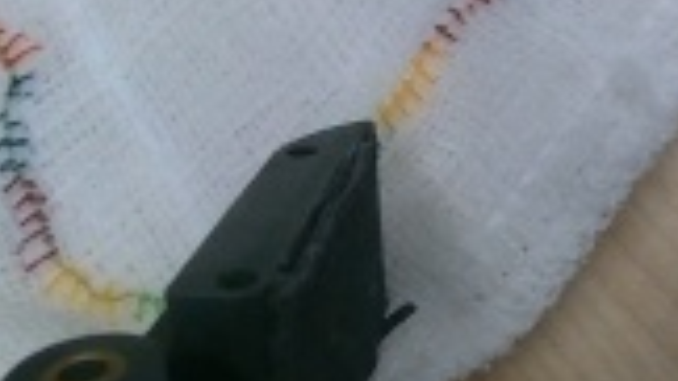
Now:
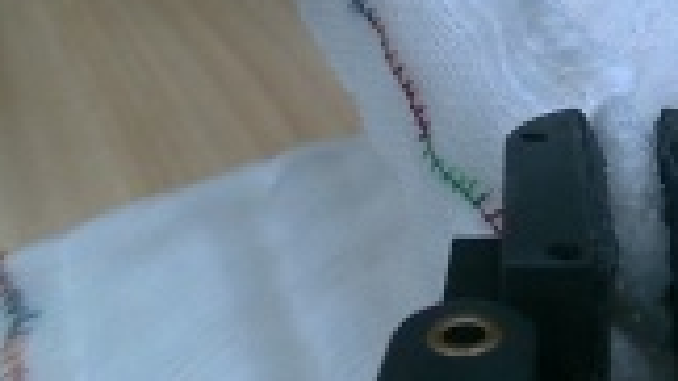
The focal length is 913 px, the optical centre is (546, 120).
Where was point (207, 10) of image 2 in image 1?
out of view
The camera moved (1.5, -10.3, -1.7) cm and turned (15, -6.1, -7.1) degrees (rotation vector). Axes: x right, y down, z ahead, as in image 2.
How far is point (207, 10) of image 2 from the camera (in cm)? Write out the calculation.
Same point in image 1: out of view, so can't triangulate
Estimated depth: about 26.0 cm
